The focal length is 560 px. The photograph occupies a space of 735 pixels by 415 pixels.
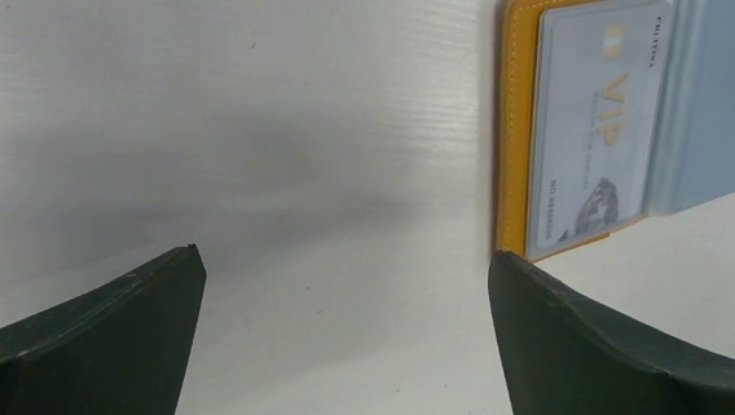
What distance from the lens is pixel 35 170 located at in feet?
0.46

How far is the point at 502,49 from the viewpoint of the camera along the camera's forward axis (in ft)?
0.59

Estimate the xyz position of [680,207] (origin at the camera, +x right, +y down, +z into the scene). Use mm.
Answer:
(134, 0, 240)

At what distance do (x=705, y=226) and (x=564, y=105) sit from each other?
13.7 cm

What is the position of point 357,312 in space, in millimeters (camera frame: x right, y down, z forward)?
(-4, 38, 203)

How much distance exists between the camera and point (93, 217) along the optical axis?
0.15 metres

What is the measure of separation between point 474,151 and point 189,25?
103 mm

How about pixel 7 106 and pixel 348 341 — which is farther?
pixel 348 341

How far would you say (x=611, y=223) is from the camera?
22.9 cm

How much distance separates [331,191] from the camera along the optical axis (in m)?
0.18

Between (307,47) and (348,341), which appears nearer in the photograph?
(307,47)

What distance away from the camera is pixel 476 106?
0.19 metres

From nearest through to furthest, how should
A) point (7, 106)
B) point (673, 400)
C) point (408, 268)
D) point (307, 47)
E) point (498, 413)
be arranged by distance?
point (673, 400)
point (7, 106)
point (307, 47)
point (408, 268)
point (498, 413)

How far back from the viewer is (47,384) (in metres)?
0.08

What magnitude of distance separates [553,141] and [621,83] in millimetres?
34

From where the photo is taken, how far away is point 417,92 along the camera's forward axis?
6.98 inches

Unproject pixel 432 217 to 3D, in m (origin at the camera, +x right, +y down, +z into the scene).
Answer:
(0.023, 0.004, 0.200)

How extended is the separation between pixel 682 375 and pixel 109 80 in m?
0.14

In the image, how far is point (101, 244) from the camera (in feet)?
0.51

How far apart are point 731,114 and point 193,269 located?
0.22 meters

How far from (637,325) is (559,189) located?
12.1 cm

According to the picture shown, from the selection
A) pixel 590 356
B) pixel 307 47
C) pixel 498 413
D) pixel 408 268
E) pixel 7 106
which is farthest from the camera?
pixel 498 413

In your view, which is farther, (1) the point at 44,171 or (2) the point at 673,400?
(1) the point at 44,171
